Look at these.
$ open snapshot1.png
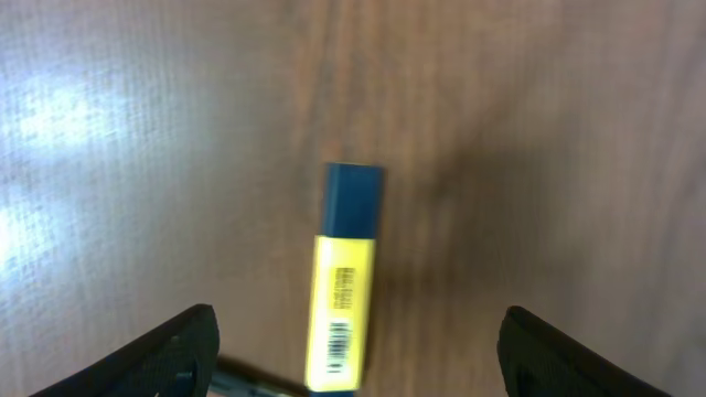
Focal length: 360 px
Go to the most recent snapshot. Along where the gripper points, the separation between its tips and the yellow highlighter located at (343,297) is 6 centimetres.
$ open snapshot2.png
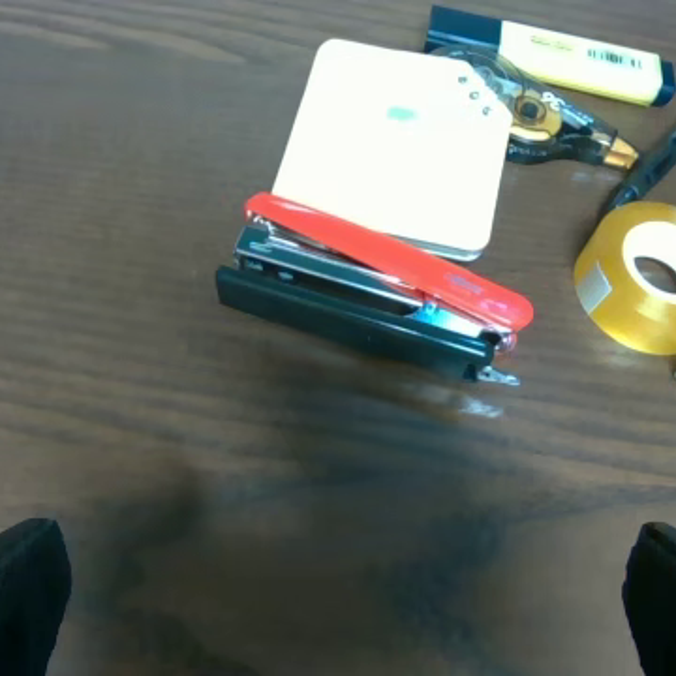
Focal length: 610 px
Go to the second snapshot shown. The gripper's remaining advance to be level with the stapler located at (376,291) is 11 centimetres.
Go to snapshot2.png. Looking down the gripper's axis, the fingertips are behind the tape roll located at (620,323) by 12 centimetres.
